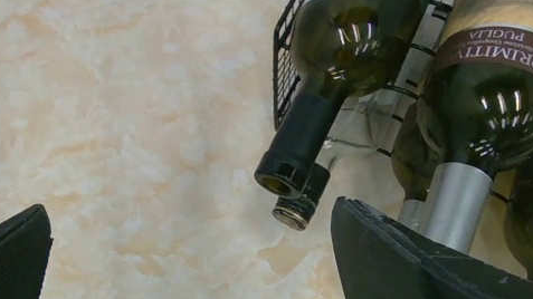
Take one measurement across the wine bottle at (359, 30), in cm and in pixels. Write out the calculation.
True size ≈ 6.8 cm
Edge pixels: (303, 6), (404, 50)
Size in the image = √((404 − 303)² + (50 − 6)²) = 110 px
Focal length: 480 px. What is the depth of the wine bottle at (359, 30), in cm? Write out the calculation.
Depth = focal length × true size / size in the image = 480 × 6.8 / 110 = 29.7 cm
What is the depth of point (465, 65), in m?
0.270
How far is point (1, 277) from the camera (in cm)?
10.8
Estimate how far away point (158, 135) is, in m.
0.469
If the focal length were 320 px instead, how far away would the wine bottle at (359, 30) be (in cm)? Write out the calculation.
Depth = focal length × true size / size in the image = 320 × 6.8 / 110 = 19.8 cm
